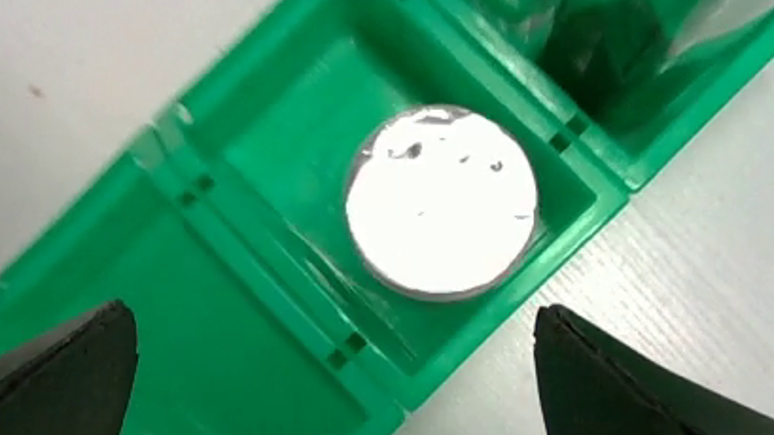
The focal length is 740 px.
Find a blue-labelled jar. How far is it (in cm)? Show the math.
Location: (441, 199)
Endpoints: (441, 104), (441, 301)
Size in pixels = 301 - 104 = 197 px
Actual size ≈ 5.9 cm
Depth = focal length * actual size / size in pixels = 740 * 5.9 / 197 = 22.2 cm
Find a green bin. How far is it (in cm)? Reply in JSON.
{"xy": [254, 398], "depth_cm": 36.4}
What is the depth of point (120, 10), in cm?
39.2
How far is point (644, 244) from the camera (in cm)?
35.8
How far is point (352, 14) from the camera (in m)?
0.35
